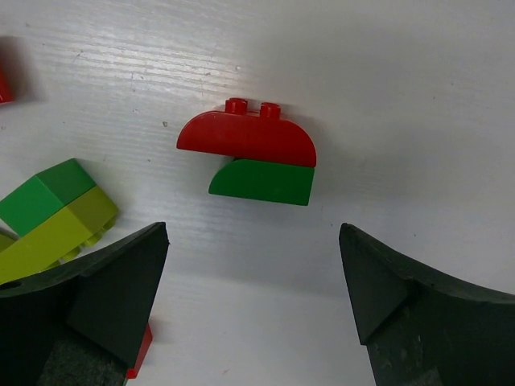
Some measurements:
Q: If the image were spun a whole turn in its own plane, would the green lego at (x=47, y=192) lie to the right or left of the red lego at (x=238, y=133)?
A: left
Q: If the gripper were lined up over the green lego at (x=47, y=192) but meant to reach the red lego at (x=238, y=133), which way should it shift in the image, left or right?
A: right
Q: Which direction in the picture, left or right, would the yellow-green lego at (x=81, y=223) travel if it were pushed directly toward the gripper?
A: right
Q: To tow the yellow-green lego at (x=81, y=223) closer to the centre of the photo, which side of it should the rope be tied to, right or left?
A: right
